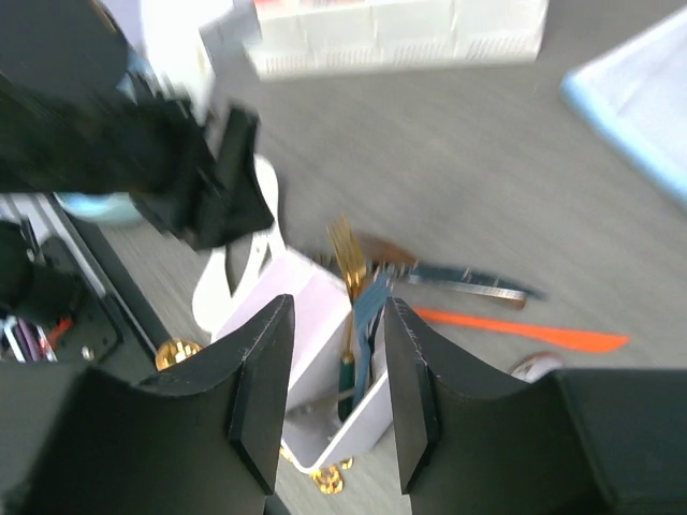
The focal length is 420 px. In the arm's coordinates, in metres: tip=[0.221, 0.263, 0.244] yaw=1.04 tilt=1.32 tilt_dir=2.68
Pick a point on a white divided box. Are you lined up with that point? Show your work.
White divided box: at (311, 37)
Where the gripper would land if lowered straight down: (417, 391)
Error right in the picture ≈ -0.081 m
Error up in the picture ≈ 0.364 m
Picture right, in the arm's axes = (cos(yaw), sin(yaw)) = (cos(1.04), sin(1.04)) = (0.506, 0.862)
Picture up, in the arm's axes = (-sin(yaw), cos(yaw)) = (-0.862, 0.506)
Move = error right × picture right + error up × picture up = -0.081 × (0.506, 0.862) + 0.364 × (-0.862, 0.506) = (-0.355, 0.114) m
New position = tip + move = (0.221, 0.263) + (-0.355, 0.114) = (-0.134, 0.377) m
Distance to move = √((-0.355)² + 0.114²) = 0.373 m
Lined up (within 0.02 m)? 0.373 ≥ 0.02, so no
